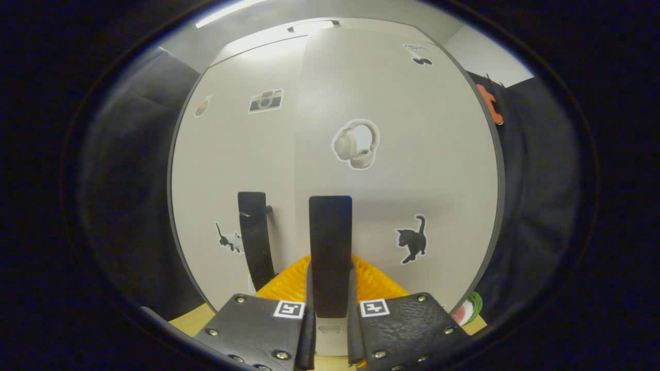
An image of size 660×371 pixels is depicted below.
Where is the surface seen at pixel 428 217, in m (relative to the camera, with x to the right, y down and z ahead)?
(0.098, 0.032, 0.144)

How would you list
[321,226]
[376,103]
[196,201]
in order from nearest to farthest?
[321,226], [376,103], [196,201]

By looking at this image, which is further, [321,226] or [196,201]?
[196,201]

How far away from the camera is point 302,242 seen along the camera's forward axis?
0.543 feet

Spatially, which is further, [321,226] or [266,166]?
[266,166]

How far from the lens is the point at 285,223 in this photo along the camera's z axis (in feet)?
0.55

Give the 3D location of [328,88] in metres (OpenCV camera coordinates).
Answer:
(-0.003, -0.129, 0.153)

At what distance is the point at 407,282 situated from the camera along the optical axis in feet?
0.49

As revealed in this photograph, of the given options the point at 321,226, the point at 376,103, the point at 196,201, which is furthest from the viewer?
the point at 196,201

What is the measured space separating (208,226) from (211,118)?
0.18 metres

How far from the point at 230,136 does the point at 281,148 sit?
8.1 cm

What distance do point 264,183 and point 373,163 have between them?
11.5 cm

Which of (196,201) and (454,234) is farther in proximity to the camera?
(196,201)

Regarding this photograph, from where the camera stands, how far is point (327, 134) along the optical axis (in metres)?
0.15

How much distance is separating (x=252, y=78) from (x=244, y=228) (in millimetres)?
234

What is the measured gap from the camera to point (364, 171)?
152mm

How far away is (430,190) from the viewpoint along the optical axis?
14.4 cm

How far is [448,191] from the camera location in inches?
5.53

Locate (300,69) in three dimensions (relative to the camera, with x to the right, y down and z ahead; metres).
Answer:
(-0.041, -0.183, 0.164)

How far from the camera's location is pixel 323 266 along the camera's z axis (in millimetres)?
117

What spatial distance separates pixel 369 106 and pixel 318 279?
190 mm

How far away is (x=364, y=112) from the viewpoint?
15.0 cm

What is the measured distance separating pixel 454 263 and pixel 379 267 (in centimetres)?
10.0
